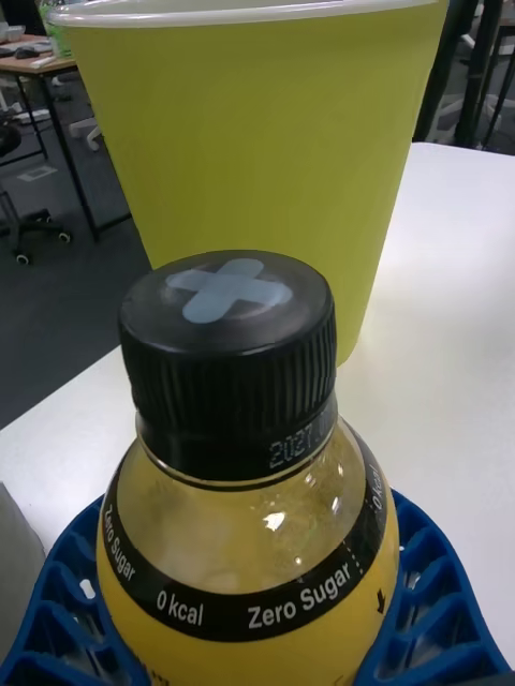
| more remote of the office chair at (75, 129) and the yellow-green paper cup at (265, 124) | The office chair. |
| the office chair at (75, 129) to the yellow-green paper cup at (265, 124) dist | 3382 millimeters. |
